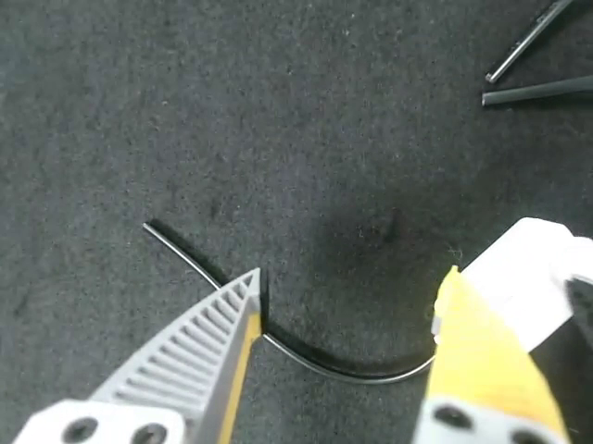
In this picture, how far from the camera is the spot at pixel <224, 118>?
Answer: 15.7 cm
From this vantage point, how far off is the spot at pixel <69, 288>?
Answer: 16.1 cm
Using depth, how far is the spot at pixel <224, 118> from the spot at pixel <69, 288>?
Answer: 8.7 cm
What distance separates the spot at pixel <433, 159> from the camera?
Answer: 15.5 cm
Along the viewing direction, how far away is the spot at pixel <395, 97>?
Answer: 15.4 cm
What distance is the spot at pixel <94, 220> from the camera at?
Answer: 16.0 cm
